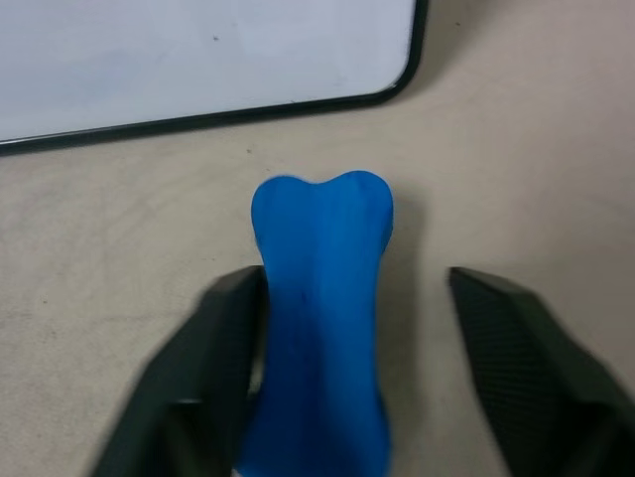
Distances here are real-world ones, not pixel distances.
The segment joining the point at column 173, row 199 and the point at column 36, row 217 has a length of 43 millimetres.
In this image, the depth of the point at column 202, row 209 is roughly 124 millimetres.
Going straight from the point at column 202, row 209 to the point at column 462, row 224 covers 80 millimetres.
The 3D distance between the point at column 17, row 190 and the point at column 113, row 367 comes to 67 millimetres.
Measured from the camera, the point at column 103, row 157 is 128 millimetres away.
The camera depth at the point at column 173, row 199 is 125 millimetres.
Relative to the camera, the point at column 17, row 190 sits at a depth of 125 millimetres.
